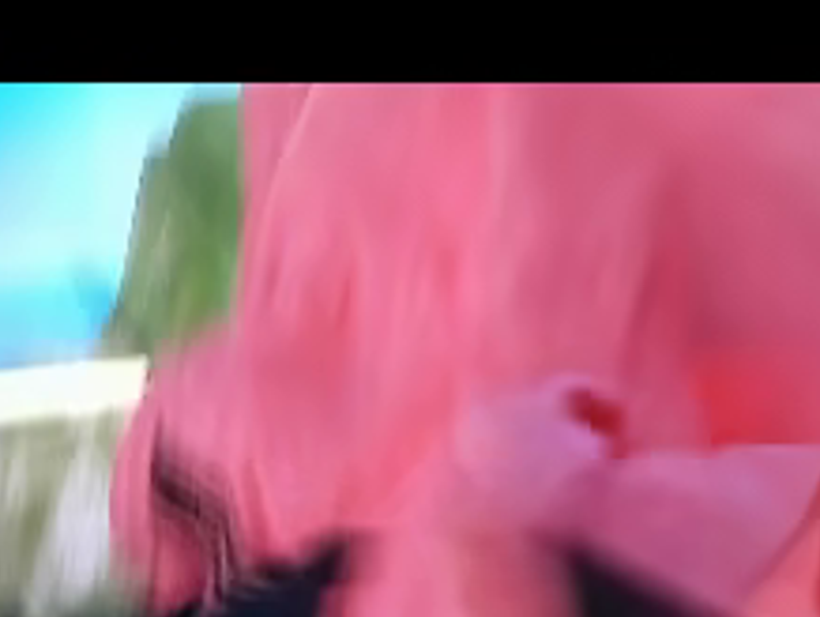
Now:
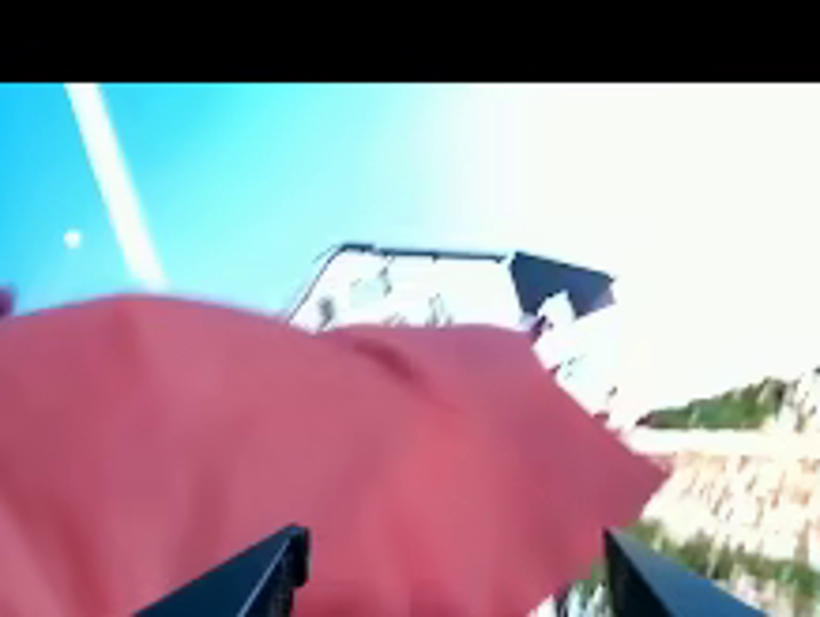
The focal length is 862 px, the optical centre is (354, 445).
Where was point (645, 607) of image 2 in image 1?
on the gripper
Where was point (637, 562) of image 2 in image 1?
on the gripper
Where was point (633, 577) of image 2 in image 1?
on the gripper
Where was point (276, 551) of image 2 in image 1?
on the gripper
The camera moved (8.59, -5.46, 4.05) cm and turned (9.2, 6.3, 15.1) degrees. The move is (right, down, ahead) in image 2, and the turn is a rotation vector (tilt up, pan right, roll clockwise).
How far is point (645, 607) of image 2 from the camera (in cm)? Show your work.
Same point in image 1: it moves with the camera, so can't triangulate
Depth ≈ 14.0 cm
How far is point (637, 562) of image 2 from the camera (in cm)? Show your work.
Same point in image 1: it moves with the camera, so can't triangulate
Depth ≈ 14.6 cm
